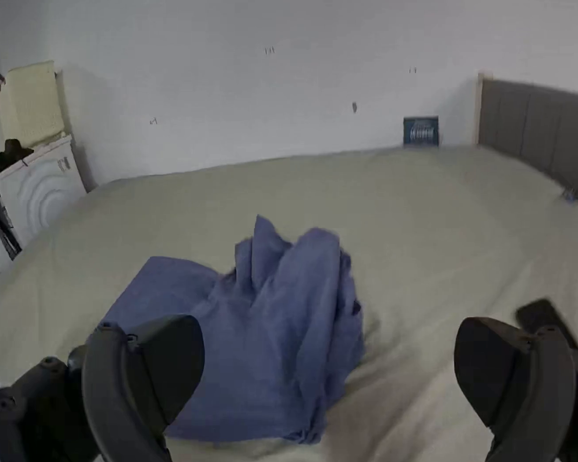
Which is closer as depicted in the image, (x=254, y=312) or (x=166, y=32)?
(x=254, y=312)

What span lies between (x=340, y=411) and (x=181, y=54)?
1283 millimetres

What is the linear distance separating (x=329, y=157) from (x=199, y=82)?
672 millimetres

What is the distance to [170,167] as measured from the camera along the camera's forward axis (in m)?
1.178

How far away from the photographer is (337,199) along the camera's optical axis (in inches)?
24.61

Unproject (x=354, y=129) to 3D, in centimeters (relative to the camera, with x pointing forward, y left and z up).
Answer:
(98.0, -27.4, 43.5)

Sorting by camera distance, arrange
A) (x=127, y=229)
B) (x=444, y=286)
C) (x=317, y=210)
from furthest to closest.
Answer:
(x=127, y=229) → (x=317, y=210) → (x=444, y=286)

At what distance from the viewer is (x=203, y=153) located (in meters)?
1.117

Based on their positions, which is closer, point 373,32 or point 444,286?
point 444,286

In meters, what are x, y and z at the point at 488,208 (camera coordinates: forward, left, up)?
(0.448, -0.454, 0.041)

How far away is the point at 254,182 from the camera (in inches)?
32.39

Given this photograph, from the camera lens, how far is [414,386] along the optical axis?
230mm

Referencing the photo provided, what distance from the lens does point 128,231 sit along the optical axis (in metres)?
0.666

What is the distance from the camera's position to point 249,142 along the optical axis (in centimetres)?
106.7

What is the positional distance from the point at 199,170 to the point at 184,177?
0.291 ft

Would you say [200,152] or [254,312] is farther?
[200,152]

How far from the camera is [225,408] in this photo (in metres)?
0.240

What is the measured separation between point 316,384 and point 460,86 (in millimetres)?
1205

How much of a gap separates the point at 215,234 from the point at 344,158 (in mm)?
562

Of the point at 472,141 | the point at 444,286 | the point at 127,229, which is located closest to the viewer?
the point at 444,286

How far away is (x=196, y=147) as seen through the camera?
1.107 meters

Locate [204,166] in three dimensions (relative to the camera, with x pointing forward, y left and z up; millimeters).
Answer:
(1151, 418, 299)

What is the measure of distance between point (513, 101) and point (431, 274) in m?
0.763
